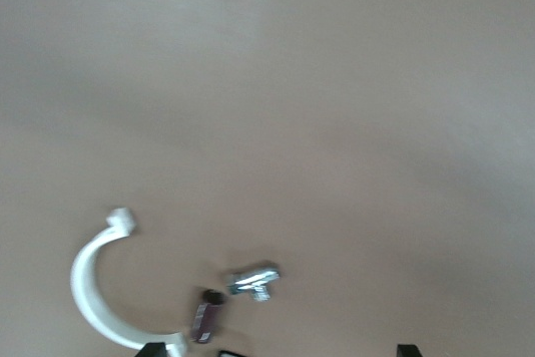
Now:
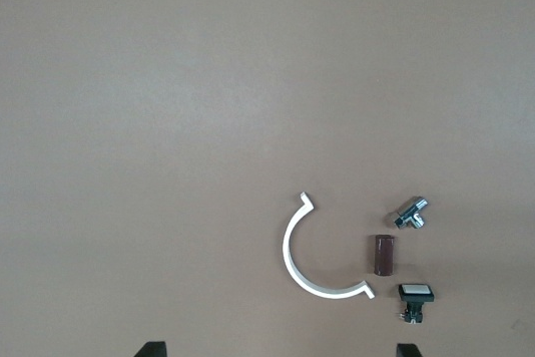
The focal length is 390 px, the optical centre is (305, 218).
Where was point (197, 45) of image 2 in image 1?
out of view
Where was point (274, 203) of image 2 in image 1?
[81, 205]
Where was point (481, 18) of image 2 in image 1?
[433, 65]
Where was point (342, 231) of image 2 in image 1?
[165, 269]
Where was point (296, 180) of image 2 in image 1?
[117, 189]
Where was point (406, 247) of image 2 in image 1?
[240, 312]
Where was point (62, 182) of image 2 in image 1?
out of view
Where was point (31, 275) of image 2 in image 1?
out of view
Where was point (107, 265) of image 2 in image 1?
out of view
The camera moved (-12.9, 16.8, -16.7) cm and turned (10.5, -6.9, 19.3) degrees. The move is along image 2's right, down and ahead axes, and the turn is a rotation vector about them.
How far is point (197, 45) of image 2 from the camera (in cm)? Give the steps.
Same point in image 1: out of view, so can't triangulate
Depth ≈ 58.3 cm
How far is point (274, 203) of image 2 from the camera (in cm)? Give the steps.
Same point in image 1: (81, 205)
Lens distortion: small
Without the rotation = (81, 205) rotated by (-10.5, 6.9, -19.3) degrees = (154, 340)
Disparity in y = 340 − 203 = 137 px
Pixels from centre = 340 − 218 = 122 px
Depth = (focal length × move down − pixels from centre × move ahead) / disparity = (390 × 16.8 − 122 × (-16.7)) / 137 = (6552 − (-2037.4)) / 137 = 8589.4 / 137 = 62.7 cm
